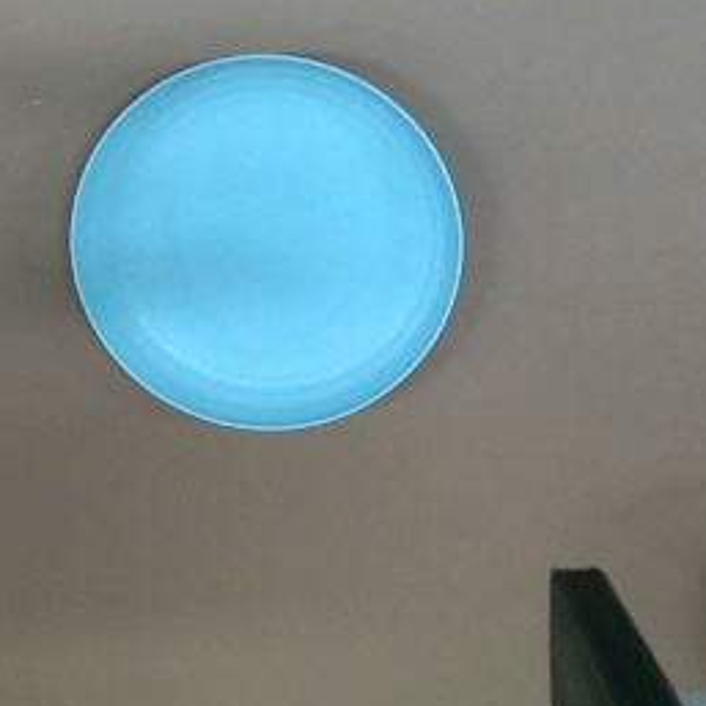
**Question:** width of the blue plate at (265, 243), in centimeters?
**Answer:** roughly 20.5 cm

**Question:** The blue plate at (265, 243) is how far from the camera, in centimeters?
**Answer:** roughly 56.8 cm

